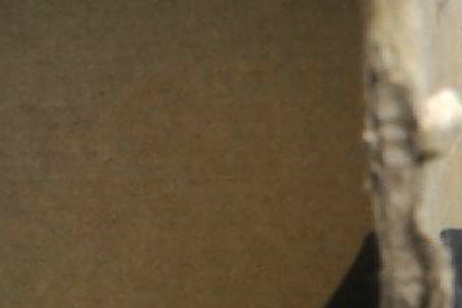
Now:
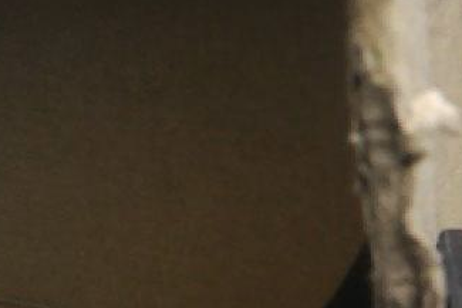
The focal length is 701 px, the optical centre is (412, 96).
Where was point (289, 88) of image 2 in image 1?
out of view
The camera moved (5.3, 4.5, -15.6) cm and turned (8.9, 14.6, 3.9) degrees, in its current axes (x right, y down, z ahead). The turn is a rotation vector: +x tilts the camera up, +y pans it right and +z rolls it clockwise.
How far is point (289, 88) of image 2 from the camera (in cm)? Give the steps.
In image 1: out of view, so can't triangulate
Estimated depth ~ 19.0 cm
